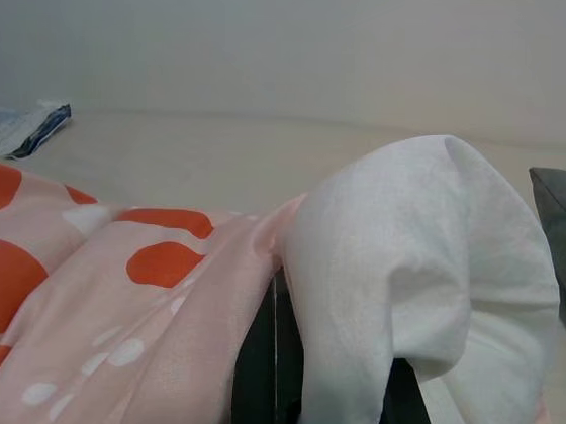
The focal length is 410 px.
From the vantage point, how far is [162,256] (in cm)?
15.9

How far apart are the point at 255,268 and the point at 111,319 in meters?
0.065

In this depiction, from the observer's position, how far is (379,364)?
0.061 meters

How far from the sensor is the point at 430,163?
0.291 feet

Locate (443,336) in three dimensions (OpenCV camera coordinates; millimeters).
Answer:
(29, 22, 73)

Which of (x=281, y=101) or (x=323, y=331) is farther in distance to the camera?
(x=281, y=101)

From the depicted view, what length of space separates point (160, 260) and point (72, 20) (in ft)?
2.851

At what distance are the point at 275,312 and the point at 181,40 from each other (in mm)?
857

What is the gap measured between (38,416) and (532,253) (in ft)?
0.467

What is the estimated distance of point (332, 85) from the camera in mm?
836

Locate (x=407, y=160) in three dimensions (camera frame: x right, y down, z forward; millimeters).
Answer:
(26, -11, 87)

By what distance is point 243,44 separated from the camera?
816mm

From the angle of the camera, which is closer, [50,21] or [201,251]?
[201,251]

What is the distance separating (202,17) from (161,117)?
221 millimetres

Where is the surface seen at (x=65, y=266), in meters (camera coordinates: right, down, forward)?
(-0.083, 0.021, 0.153)

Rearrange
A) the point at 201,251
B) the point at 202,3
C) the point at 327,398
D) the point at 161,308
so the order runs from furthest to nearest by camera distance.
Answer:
the point at 202,3
the point at 201,251
the point at 161,308
the point at 327,398

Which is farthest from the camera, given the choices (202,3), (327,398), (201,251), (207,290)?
(202,3)

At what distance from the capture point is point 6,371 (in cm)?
12.0

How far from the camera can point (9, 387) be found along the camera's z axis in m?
0.117

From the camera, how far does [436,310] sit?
0.073 m

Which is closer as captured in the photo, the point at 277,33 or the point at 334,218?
the point at 334,218

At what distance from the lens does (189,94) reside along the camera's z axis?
0.880 meters

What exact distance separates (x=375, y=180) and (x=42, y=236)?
0.145m
